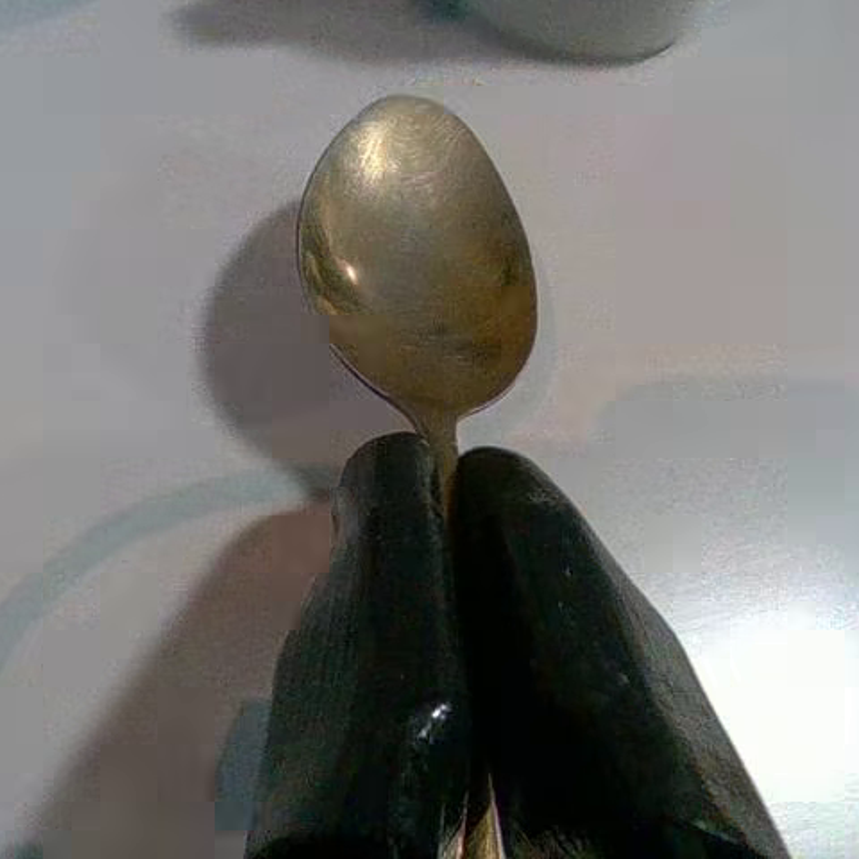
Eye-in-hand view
1. Planning a pinch grasp: is the spoon narrower than the 9 centimetres finger gap?
yep
2. What's the depth to the spoon?
12.0 centimetres
